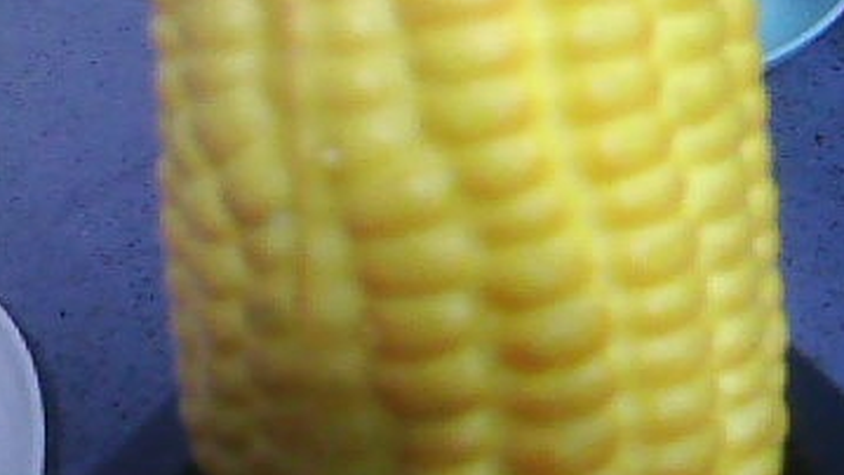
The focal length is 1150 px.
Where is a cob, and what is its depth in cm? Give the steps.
Pixel: (473, 210)
Edges: (163, 180), (765, 136)
Span in the image = sqrt((765 - 163)^2 + (180 - 136)^2) = 604 px
Physical span ≈ 4.6 cm
Depth = focal length * physical span / span in the image = 1150 * 4.6 / 604 = 8.8 cm
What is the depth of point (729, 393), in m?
0.090
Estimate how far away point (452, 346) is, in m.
0.081
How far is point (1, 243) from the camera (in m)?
0.439
